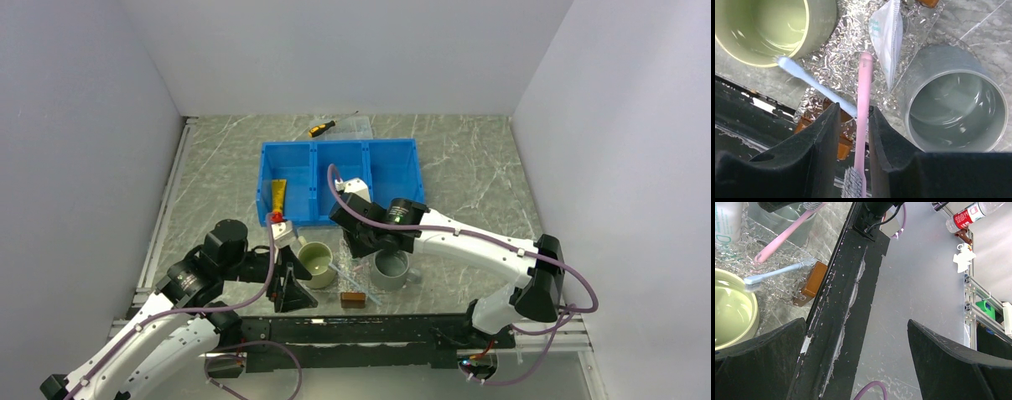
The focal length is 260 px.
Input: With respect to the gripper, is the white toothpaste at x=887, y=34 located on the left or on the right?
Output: I'm going with right.
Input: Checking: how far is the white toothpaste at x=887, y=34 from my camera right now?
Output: 13.7cm from the camera.
